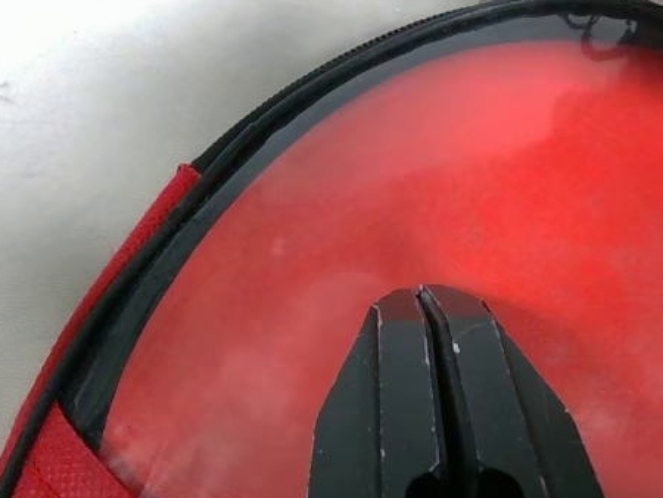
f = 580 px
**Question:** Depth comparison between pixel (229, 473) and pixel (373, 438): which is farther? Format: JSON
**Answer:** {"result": "pixel (229, 473)"}

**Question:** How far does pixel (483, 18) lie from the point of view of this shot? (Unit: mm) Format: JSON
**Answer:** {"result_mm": 124}

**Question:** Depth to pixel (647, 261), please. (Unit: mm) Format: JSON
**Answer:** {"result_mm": 104}

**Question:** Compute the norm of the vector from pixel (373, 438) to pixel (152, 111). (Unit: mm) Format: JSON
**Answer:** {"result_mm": 110}

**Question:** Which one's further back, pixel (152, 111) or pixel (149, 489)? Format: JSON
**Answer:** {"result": "pixel (152, 111)"}

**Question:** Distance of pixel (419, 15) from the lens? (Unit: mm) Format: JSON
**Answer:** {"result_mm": 147}

